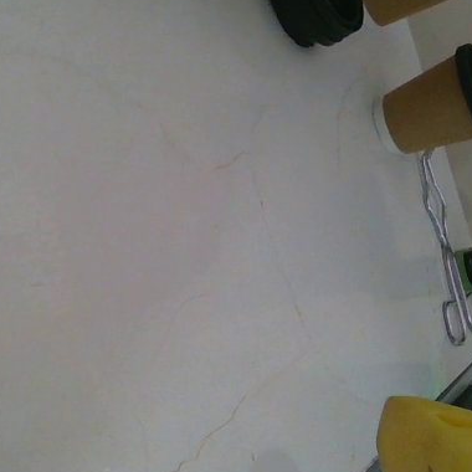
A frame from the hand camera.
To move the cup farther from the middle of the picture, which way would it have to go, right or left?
Right.
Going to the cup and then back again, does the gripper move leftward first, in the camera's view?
No.
